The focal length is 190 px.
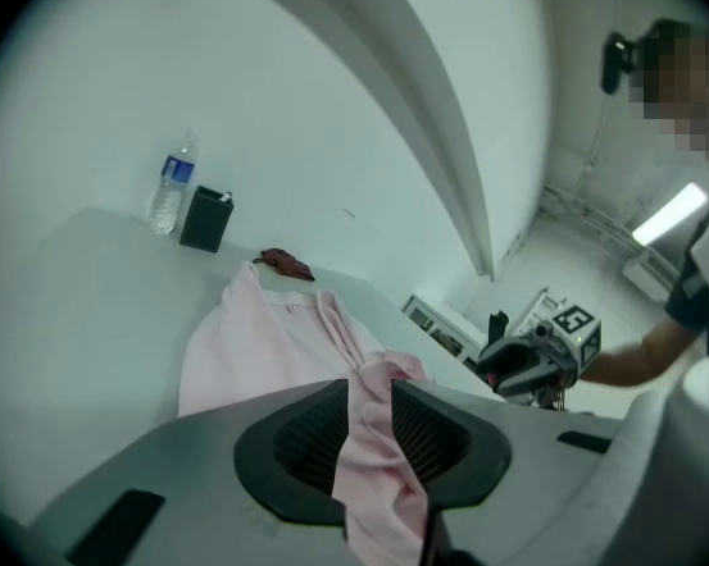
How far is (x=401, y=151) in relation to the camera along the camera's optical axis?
637 millimetres

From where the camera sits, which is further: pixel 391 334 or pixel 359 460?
pixel 391 334

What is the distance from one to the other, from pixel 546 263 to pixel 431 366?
3735 mm

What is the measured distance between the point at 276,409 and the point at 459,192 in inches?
50.93

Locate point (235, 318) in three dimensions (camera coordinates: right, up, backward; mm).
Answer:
(-165, -47, -245)

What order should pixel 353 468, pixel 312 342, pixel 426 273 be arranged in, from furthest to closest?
pixel 426 273
pixel 312 342
pixel 353 468

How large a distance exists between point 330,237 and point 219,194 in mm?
381

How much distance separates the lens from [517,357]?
0.237 m

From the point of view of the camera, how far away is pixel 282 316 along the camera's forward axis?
355 mm

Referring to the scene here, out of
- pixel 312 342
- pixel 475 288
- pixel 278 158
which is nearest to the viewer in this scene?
pixel 312 342

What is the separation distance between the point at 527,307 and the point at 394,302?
2.914m

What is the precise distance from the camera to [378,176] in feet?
2.143

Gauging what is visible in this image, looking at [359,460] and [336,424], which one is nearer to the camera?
[336,424]

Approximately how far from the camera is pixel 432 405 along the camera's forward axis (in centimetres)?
6.5

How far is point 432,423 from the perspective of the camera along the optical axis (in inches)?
2.45

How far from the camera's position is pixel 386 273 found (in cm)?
104.6

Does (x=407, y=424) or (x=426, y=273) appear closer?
(x=407, y=424)

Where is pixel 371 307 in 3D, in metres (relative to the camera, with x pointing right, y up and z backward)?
(0.057, -0.087, -0.665)

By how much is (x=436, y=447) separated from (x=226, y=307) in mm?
287

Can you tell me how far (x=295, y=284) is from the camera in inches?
20.11

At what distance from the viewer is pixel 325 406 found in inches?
3.08

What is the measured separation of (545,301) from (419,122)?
3.589 m

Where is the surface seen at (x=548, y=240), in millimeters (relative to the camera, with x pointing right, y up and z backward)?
(3443, 809, -2497)
